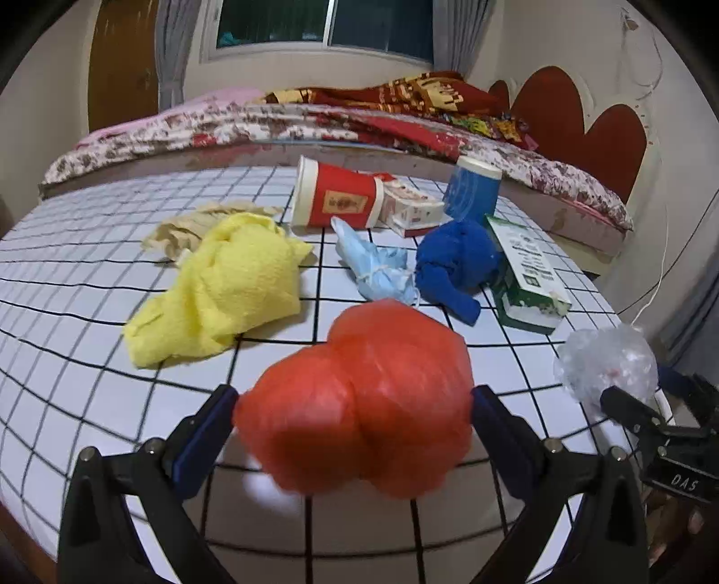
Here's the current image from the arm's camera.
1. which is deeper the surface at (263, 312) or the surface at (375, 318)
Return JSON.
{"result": "surface at (263, 312)"}
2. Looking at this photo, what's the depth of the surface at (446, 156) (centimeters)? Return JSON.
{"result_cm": 46.3}
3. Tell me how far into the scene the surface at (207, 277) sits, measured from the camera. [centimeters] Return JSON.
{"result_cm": 13.2}
